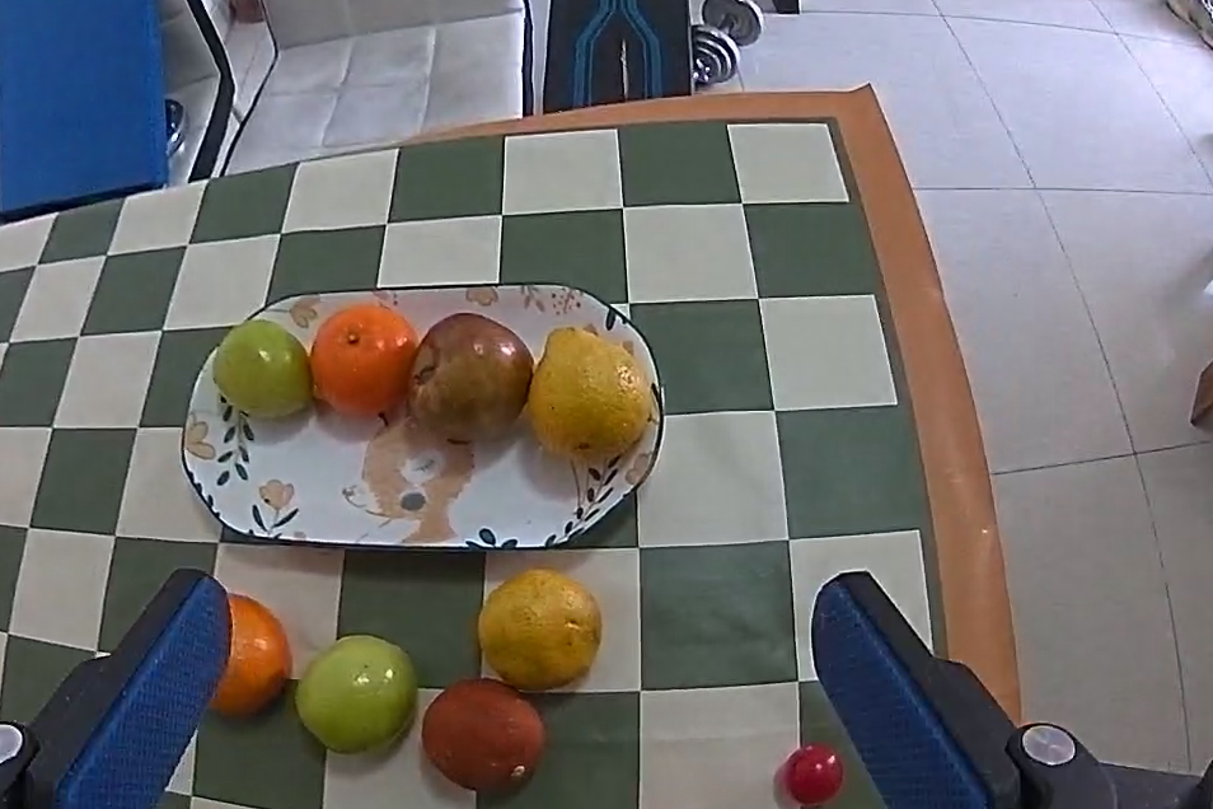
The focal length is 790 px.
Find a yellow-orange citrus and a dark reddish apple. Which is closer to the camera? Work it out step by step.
Yellow-orange citrus: at (541, 626), depth: about 33.8 cm
Dark reddish apple: at (468, 375), depth: about 38.8 cm
Comparison: 33.8 < 38.8
Answer: yellow-orange citrus
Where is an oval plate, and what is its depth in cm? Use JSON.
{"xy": [321, 503], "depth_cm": 42.6}
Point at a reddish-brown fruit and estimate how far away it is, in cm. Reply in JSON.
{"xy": [482, 733], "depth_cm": 31.9}
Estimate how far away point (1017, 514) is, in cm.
104.5
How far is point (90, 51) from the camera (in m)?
0.943
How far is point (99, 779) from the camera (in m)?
0.070
